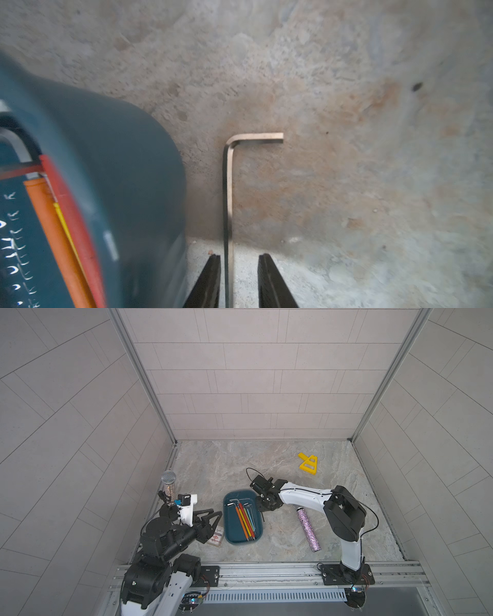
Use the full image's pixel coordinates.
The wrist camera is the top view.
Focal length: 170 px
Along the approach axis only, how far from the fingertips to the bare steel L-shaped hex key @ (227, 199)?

0.8 inches

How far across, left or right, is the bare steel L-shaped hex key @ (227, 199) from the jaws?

left by 0.3 inches

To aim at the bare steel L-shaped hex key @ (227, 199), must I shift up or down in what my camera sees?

up

